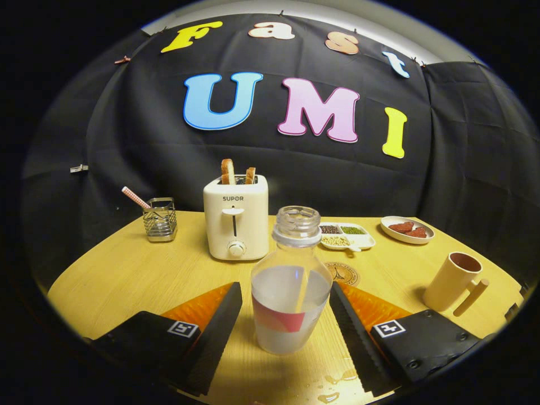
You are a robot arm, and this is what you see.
Operator: Is the surface at (362,201) or is the cream toaster at pixel (235,216) the farther one from the camera?
(A) the surface at (362,201)
(B) the cream toaster at pixel (235,216)
Robot: (A)
Operator: What distance is the round coaster at pixel (344,274) from the camera at?
(A) 49.1 cm
(B) 30.5 cm
Robot: (B)
Operator: What distance is there between the divided dish at pixel (347,236) and the round coaster at pixel (344,274)?
(A) 42.5 cm
(B) 17.9 cm
(C) 27.5 cm
Robot: (B)
Operator: I'm trying to figure out how much farther back the surface at (325,170) is than the small plate at pixel (407,229). Any idea?
(A) 22.7 cm
(B) 11.6 cm
(C) 5.9 cm
Robot: (A)
Operator: How far back from the divided dish at pixel (347,236) is the surface at (348,132) along the optical axis?
(A) 23.4 cm
(B) 16.7 cm
Robot: (A)
Operator: What's the range from the camera to the surface at (180,189)?
(A) 65.3 cm
(B) 10.8 cm
(C) 19.7 cm
(D) 35.9 cm
Robot: (A)
